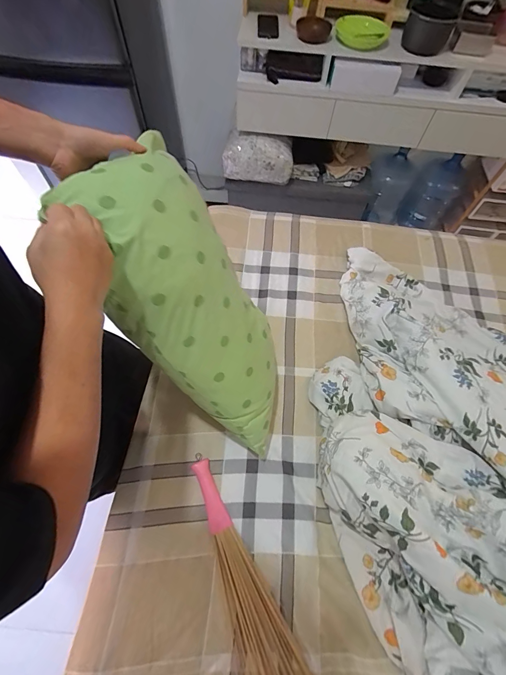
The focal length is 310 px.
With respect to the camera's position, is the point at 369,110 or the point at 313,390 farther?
the point at 369,110

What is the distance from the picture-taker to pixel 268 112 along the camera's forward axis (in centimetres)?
132.9

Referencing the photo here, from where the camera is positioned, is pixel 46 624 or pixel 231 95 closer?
pixel 46 624

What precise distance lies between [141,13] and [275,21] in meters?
0.57

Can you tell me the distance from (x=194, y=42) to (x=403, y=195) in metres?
1.19

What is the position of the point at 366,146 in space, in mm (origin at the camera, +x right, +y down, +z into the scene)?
(553, -933, 1530)

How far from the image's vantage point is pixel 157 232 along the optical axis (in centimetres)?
47.4

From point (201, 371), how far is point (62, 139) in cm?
41.6

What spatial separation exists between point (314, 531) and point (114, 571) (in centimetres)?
44.3

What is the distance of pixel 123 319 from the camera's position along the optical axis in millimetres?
521

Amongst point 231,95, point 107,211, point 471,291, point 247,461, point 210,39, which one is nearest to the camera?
point 107,211

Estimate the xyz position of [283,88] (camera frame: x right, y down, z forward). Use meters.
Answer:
(0.121, -0.985, 1.237)

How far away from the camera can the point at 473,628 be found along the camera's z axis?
1.746ft

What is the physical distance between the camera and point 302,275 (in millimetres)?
1037

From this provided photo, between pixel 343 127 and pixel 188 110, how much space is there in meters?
0.78

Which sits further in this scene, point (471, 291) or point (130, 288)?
point (471, 291)

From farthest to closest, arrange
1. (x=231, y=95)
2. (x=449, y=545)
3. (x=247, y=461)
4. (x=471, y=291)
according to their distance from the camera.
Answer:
(x=231, y=95) → (x=471, y=291) → (x=247, y=461) → (x=449, y=545)

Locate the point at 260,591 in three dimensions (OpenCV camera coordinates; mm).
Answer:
(16, 530, 655)

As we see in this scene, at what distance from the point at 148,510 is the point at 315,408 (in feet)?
1.53

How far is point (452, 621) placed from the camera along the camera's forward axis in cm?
54.7

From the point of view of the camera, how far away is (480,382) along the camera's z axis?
2.481 ft

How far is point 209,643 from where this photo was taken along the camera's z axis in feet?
2.00

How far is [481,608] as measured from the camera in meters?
0.54
